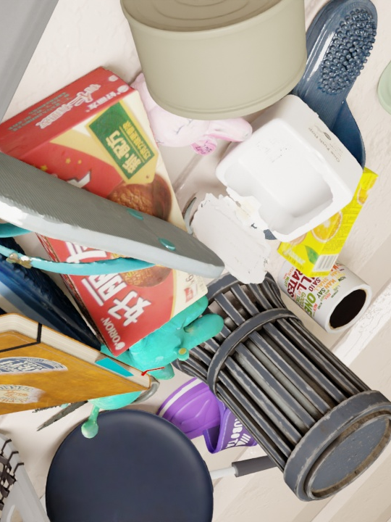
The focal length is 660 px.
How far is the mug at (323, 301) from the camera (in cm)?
83.2
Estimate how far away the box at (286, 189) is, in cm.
59.4
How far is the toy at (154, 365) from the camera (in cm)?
69.7
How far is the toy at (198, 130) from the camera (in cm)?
55.9
